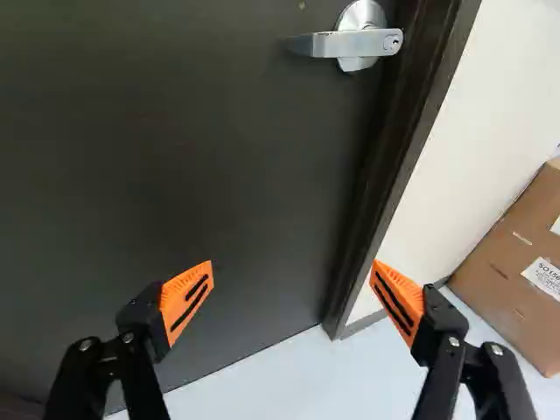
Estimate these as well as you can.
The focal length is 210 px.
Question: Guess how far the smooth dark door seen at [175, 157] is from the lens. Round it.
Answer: Approx. 29 cm

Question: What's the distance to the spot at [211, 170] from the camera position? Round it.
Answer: Approx. 32 cm

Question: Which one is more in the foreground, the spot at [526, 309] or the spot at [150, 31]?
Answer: The spot at [150, 31]

